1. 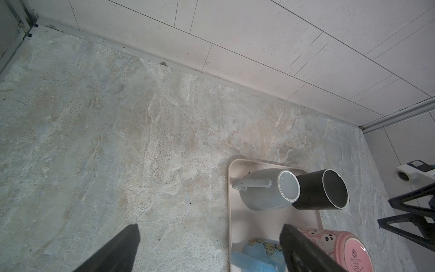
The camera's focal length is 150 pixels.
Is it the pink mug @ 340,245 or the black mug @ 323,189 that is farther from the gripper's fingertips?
black mug
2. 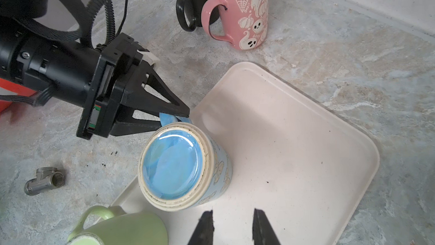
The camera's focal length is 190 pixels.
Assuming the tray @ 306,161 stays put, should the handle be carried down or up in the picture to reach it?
up
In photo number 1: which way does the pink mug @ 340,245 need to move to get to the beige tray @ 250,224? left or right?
left
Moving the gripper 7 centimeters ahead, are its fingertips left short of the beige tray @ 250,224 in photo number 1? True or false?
true
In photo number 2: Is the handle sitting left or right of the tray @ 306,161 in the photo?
left
